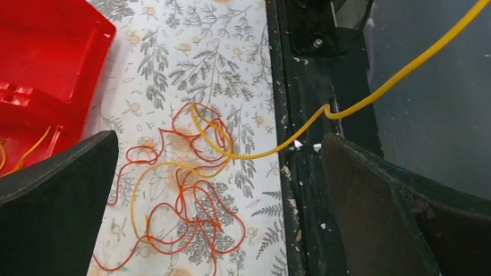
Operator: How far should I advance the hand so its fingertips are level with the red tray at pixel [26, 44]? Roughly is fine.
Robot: 22 centimetres
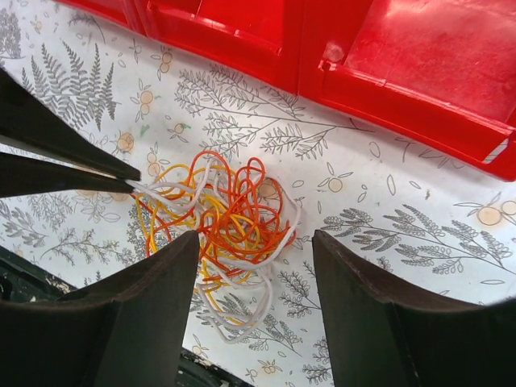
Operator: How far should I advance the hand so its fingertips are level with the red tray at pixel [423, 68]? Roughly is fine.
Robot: 10 centimetres
